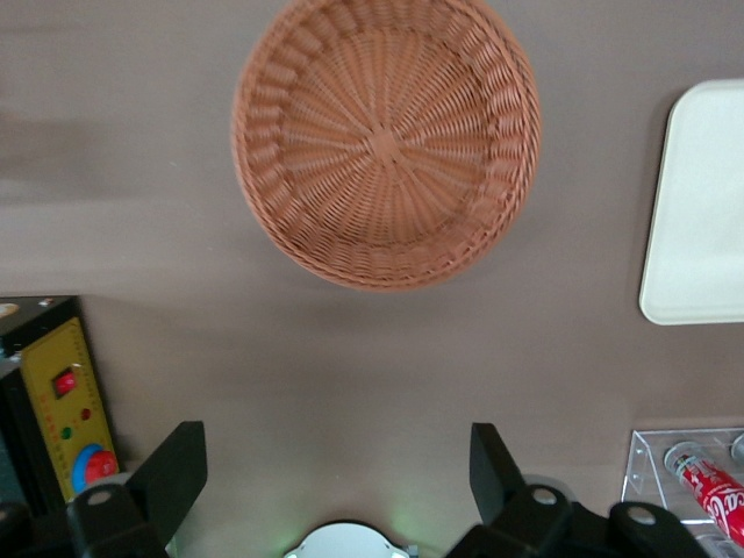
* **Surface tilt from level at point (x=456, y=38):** 59 deg
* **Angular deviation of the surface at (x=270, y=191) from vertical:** 30 deg
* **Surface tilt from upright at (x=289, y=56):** 33 deg
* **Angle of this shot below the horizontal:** 71 deg
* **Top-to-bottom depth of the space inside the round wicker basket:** 5 cm
